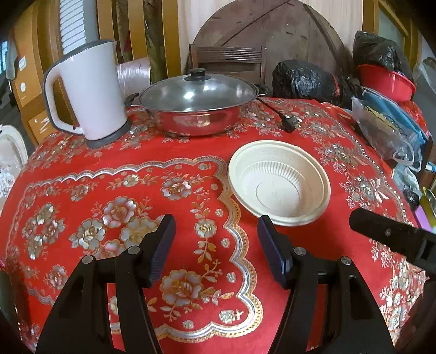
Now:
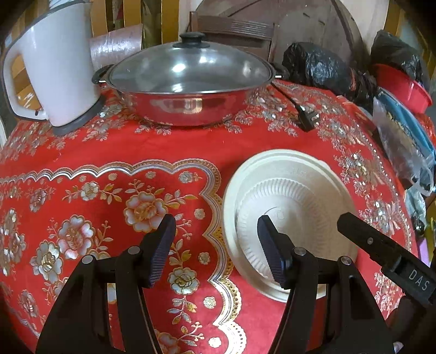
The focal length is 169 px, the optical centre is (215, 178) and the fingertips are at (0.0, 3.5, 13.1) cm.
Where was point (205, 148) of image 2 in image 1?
[214, 149]
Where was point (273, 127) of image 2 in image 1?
[263, 132]
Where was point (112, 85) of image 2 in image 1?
[146, 107]
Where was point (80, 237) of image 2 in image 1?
[124, 210]
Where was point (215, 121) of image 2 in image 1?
[220, 131]
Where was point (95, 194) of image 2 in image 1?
[136, 181]
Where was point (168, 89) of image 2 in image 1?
[182, 111]
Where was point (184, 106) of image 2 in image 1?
[197, 121]
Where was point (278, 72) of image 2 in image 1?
[263, 91]
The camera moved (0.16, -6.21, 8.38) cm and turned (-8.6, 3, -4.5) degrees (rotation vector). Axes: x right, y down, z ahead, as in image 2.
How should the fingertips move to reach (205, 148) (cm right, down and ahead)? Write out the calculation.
Same point in image 1: (214, 149)
Lens distortion: small
Without the rotation = (214, 149) rotated by (8.6, -3, 4.5) degrees = (208, 122)
Parallax in y = 122 − 148 = -26 px
Pixels from centre = 122 − 178 = -56 px
Depth = (focal length × move down − pixels from centre × move ahead) ÷ parallax = (169 × (-6.21) − (-56) × 8.38) ÷ (-26) = (-1049.49 − (-469.28)) ÷ (-26) = -580.21 ÷ (-26) = 22.3 cm
Right of the camera ≈ -1.5 cm
Down from the camera ≈ -4.1 cm
Offset = (right, down, depth) − fingertips = (-1.5, -4.1, 22.3) − (0.0, 3.5, 13.1) = (-1.5, -7.6, 9.2) cm
Would closing now pinch that exact spot? no
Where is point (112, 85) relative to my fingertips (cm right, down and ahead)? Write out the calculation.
Same point in image 1: (146, 107)
Lens distortion: too large to triangulate
Depth ≈ 16.0 cm
Right of the camera ≈ -13.2 cm
Down from the camera ≈ -11.9 cm
Offset = (right, down, depth) − fingertips = (-13.2, -11.9, 16.0) − (0.0, 3.5, 13.1) = (-13.2, -15.4, 2.9) cm
Would closing now pinch that exact spot? no
